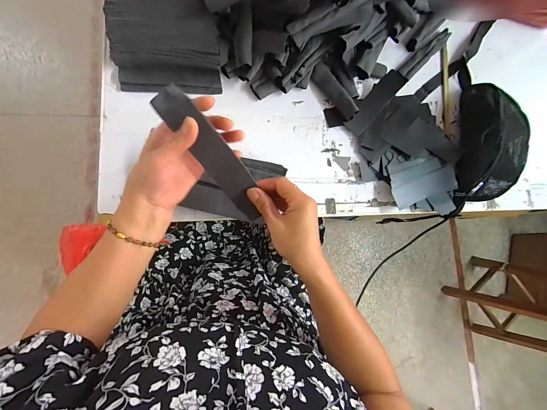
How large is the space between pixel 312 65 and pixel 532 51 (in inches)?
24.62

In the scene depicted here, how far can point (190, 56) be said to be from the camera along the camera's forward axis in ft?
1.575

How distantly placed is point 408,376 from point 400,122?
53.78 inches

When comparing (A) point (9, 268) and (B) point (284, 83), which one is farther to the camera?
(A) point (9, 268)

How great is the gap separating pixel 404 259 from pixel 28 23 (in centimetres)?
218.1

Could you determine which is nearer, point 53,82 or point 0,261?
point 0,261

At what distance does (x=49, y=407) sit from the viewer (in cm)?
20.3

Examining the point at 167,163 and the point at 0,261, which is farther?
the point at 0,261

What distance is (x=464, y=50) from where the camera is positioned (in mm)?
635

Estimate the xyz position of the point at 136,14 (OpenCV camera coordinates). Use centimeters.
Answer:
(-25.2, -35.3, 48.0)

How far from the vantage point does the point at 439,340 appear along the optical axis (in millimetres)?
1367

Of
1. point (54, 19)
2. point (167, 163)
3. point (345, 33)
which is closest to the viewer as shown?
point (167, 163)

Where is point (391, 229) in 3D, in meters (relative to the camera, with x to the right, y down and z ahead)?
(0.630, 0.130, 1.393)

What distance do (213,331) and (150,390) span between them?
0.253 feet

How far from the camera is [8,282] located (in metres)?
1.080

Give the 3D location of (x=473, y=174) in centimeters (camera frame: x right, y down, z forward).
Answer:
(42.5, -6.5, 55.4)

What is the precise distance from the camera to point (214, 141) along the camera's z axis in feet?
1.007

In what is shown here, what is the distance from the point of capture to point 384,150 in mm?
571

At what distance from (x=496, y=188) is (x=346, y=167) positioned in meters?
0.335

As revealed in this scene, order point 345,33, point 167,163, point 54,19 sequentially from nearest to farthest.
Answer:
1. point 167,163
2. point 345,33
3. point 54,19

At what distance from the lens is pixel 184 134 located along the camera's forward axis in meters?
0.272

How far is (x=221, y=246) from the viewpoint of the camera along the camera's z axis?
616mm

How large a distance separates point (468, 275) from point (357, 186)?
4.410 feet
